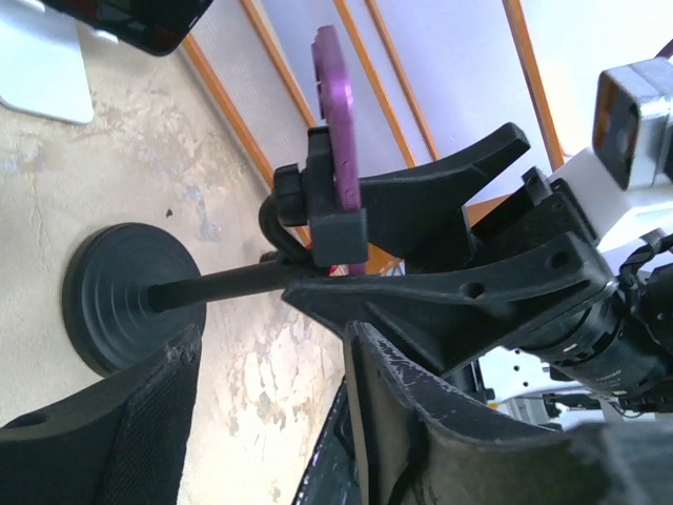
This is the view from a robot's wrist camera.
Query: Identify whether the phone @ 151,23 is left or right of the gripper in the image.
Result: Left.
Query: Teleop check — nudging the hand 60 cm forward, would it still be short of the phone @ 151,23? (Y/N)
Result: N.
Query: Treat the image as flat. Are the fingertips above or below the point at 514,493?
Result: Above.
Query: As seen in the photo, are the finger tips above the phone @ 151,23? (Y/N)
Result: N.
